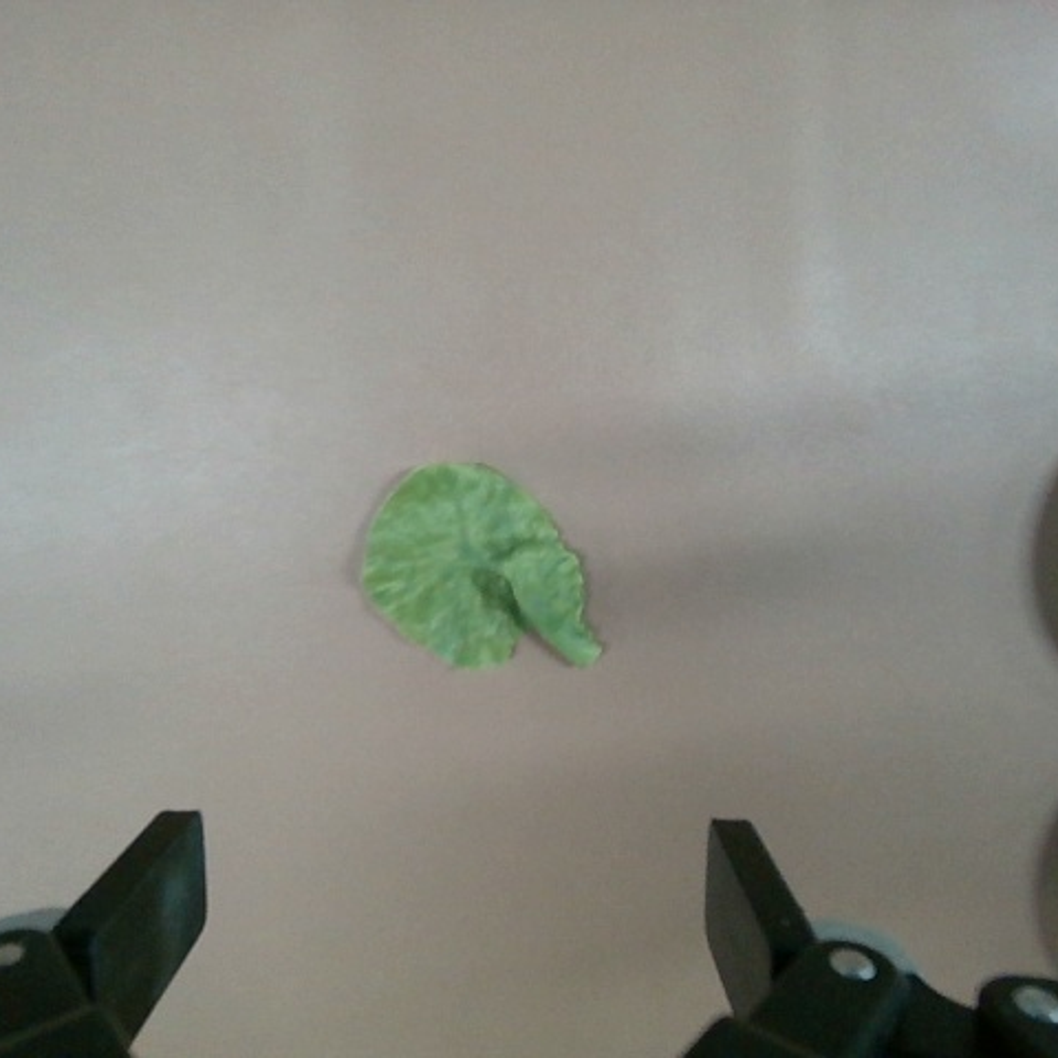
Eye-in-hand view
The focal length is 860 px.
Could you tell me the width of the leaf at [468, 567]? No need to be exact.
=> A gripper closing on the leaf at [468, 567] needs an opening of about 12 cm.
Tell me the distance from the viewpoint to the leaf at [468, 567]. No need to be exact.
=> From the viewpoint of this photo, the leaf at [468, 567] is 47 cm away.
